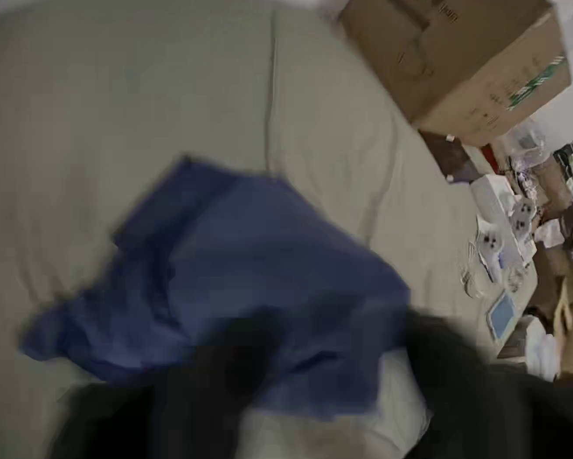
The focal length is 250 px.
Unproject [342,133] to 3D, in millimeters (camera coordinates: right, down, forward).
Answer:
(94, -168, 405)

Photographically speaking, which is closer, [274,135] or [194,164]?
[194,164]

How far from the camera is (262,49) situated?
42.0cm

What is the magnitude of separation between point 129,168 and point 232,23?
423 mm

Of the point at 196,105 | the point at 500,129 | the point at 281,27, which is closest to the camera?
the point at 196,105

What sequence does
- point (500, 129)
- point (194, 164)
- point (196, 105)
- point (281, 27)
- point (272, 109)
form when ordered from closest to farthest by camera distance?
point (194, 164) < point (196, 105) < point (272, 109) < point (281, 27) < point (500, 129)

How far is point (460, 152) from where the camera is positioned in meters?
0.611

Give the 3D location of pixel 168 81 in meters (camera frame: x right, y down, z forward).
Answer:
(-0.189, -0.212, 0.308)

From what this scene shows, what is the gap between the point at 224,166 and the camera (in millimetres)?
295

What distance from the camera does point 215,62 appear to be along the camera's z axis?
0.357 meters

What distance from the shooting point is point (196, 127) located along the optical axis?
299mm

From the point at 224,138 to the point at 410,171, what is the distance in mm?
362

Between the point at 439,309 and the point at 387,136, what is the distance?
0.357 m

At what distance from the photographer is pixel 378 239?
13.61 inches

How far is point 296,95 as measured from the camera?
1.304 feet

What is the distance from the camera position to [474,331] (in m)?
0.363

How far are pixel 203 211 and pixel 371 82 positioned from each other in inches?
22.08

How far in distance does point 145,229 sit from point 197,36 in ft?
1.289

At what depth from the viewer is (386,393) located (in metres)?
0.259

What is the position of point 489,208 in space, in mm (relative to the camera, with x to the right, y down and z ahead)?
(538, -45, 509)

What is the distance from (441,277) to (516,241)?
34.2 cm

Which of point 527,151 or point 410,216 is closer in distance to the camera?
point 410,216

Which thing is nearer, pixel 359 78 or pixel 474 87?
pixel 474 87
